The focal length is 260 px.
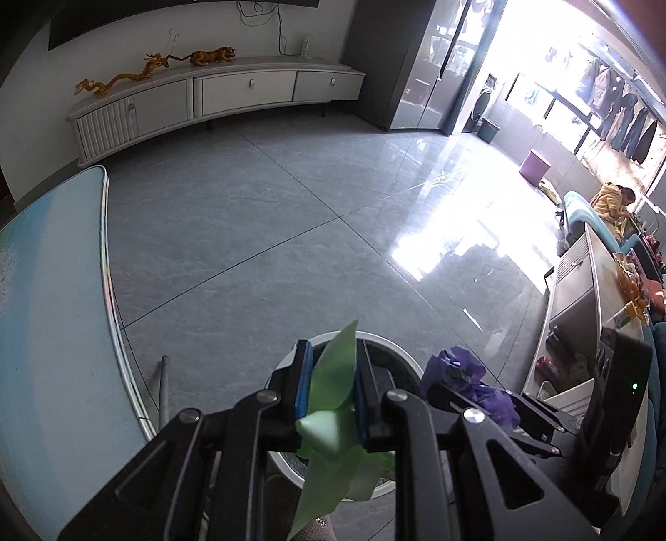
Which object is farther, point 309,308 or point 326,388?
point 309,308

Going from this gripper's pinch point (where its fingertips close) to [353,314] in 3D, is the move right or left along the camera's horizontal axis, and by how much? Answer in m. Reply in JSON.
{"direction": "right", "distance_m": 0.066}

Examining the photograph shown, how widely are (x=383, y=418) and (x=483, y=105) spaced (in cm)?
356.4

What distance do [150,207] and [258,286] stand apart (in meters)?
0.561

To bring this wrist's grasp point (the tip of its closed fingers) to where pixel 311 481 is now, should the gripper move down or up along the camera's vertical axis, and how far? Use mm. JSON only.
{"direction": "down", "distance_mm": 58}

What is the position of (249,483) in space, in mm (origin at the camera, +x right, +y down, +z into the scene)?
(-19, 47, 43)

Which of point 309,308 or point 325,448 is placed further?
point 309,308

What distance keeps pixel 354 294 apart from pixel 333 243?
7.83 inches

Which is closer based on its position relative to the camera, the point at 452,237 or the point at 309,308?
the point at 309,308

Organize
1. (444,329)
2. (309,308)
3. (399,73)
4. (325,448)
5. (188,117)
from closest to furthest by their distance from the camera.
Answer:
1. (325,448)
2. (309,308)
3. (444,329)
4. (188,117)
5. (399,73)

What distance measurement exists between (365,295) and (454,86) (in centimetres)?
212.2

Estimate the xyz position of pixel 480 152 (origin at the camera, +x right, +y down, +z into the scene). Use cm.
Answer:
(155.3, -131.2, 205.5)

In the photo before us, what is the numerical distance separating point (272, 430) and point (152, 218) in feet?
3.073

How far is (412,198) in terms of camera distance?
1118 millimetres

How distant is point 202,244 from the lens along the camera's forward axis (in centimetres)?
71.6

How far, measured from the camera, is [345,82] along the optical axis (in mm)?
1335

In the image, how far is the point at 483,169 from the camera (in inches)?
68.39

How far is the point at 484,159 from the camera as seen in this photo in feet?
6.412

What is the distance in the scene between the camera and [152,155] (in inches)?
36.81

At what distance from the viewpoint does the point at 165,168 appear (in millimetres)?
895

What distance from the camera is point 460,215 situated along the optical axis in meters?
1.158

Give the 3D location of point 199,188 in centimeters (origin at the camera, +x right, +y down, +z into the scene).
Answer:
(-50.7, -35.9, 85.9)

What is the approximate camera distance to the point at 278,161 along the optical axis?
41.59 inches

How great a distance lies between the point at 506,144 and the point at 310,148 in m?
3.165

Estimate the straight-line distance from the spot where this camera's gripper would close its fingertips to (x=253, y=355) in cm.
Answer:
49.6

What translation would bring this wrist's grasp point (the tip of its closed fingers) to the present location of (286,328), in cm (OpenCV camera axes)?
(-10.9, 8.7, 49.8)

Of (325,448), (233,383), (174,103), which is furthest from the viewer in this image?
(174,103)
